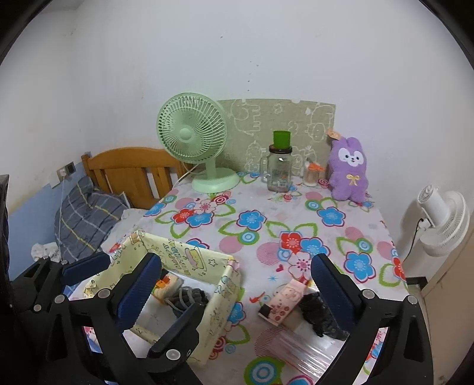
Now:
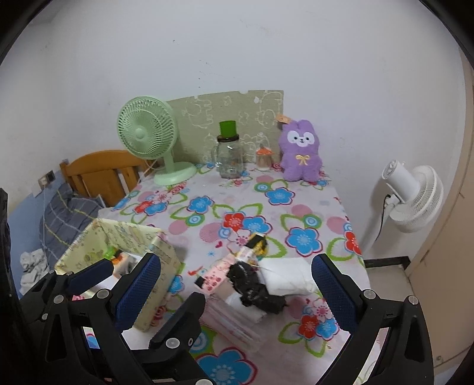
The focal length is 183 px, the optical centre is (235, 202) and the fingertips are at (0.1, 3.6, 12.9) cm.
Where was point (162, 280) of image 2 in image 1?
[226, 311]
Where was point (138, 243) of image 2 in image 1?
[193, 266]
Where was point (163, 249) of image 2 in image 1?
[233, 279]
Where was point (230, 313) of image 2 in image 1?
[300, 343]
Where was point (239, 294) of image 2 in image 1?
[310, 324]
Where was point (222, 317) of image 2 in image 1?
[294, 348]
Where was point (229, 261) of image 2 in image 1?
[295, 288]
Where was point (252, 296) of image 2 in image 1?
[326, 327]
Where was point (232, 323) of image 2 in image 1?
[303, 353]
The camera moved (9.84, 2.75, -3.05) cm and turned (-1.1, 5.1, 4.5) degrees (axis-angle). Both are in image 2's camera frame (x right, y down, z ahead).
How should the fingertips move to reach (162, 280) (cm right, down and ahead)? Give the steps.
Match in image 1: (226, 311)
Lens distortion: too large to triangulate
Estimated depth ≈ 26.1 cm
Right of the camera ≈ -11.9 cm
Down from the camera ≈ 12.7 cm
From the fingertips = (right, down, depth) - fingertips = (-11.9, 12.7, 26.1) - (0.1, 3.6, 12.9) = (-12.0, 9.1, 13.2) cm
Between the fingers? no
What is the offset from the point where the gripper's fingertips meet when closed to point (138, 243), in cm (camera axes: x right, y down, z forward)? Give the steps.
Match in image 1: (193, 266)
Lens distortion: too large to triangulate
Estimated depth ≈ 30.3 cm
Right of the camera ≈ -18.2 cm
Down from the camera ≈ 7.6 cm
From the fingertips = (right, down, depth) - fingertips = (-18.2, 7.6, 30.3) - (0.1, 3.6, 12.9) = (-18.3, 4.0, 17.4) cm
Between the fingers? no
